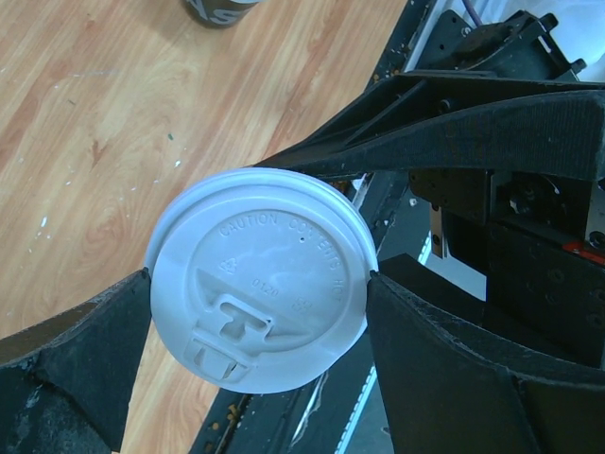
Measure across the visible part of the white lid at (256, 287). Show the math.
Actual span ≈ 8.6 cm
Endpoints: (236, 391), (279, 169)
Apparent span = √((279 - 236)² + (391 - 169)²) = 226 px
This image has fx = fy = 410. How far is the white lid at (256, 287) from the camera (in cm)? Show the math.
Distance from the camera = focal length · actual span / apparent span = 410 · 8.6 / 226 = 15.6 cm
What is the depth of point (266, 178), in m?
0.140
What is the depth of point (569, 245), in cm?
13.8
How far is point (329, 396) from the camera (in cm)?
43.5
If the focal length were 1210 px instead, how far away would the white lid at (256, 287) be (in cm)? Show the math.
Distance from the camera = focal length · actual span / apparent span = 1210 · 8.6 / 226 = 46.0 cm
